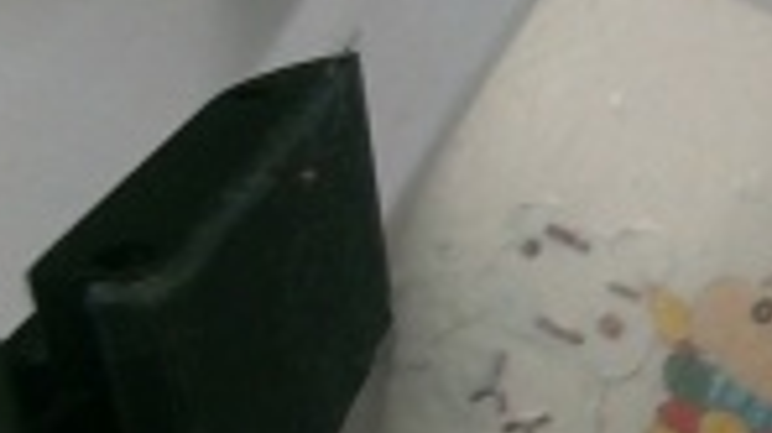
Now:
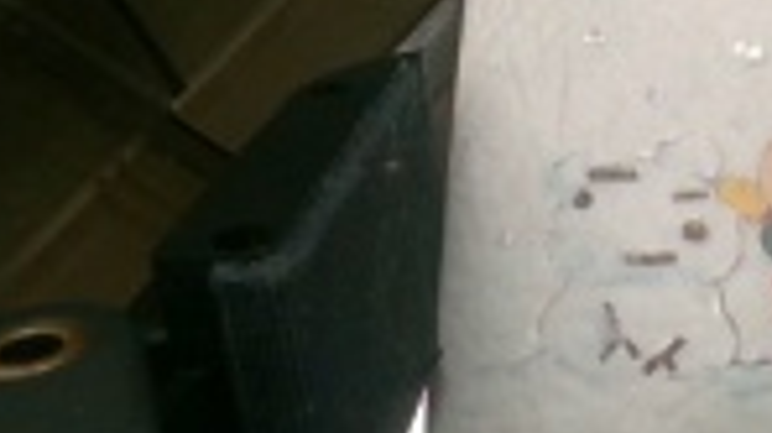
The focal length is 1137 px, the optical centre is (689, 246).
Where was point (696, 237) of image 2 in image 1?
moved
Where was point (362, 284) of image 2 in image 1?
on the gripper
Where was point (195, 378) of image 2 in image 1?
on the gripper
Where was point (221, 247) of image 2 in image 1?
on the gripper
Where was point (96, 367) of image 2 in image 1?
on the gripper
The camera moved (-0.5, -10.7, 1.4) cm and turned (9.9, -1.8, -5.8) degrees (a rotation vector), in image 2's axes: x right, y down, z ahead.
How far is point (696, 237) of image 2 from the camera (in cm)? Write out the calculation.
Match in image 1: it moved, so can't triangulate
Estimated depth ≈ 9.2 cm
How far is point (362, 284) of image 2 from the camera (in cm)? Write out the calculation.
Match in image 1: it moves with the camera, so can't triangulate
Estimated depth ≈ 8.0 cm
